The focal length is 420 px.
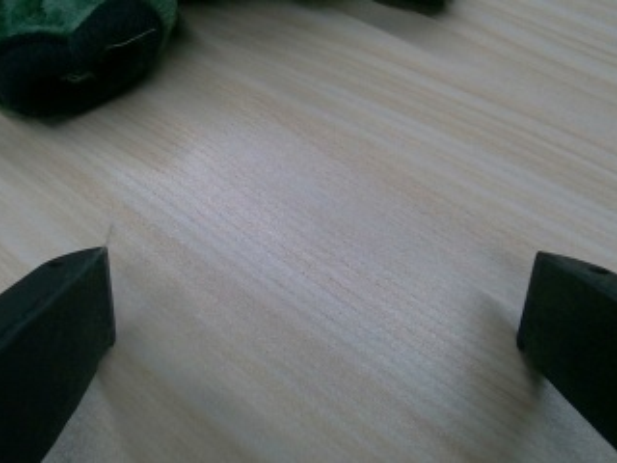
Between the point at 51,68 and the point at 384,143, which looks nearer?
the point at 51,68

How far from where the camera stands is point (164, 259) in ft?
0.338

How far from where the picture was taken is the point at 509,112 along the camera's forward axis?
5.24 inches

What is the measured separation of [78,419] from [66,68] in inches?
3.38

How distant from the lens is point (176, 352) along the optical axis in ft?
0.306

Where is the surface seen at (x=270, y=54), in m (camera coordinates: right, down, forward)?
(-0.013, -0.059, 0.138)

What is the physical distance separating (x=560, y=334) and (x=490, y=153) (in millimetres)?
64

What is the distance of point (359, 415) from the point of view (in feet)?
0.297

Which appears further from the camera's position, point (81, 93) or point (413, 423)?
point (81, 93)

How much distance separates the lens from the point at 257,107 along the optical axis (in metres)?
0.127

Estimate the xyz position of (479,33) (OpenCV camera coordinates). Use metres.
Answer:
(0.058, -0.068, 0.149)

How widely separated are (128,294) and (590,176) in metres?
0.129

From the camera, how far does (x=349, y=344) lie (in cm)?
9.7

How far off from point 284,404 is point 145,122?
0.290 ft

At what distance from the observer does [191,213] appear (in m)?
0.109

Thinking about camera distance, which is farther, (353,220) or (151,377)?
(353,220)

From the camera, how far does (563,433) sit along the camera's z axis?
0.092 metres

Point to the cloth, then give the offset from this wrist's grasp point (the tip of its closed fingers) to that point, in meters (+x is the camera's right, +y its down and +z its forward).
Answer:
(58,49), offset (-0.063, -0.053, -0.012)
